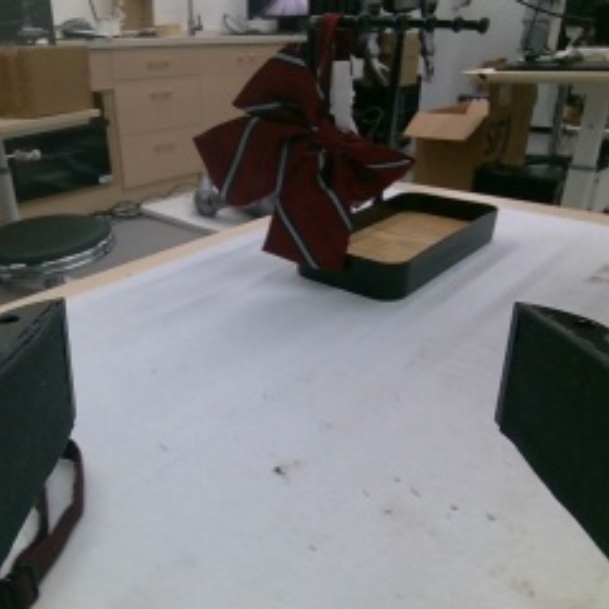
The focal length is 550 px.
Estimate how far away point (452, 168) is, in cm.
220.1
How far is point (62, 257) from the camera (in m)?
1.19
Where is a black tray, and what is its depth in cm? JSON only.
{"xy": [379, 280], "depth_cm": 40.2}
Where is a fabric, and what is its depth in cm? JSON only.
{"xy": [280, 150], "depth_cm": 38.7}
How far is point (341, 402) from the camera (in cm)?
29.6
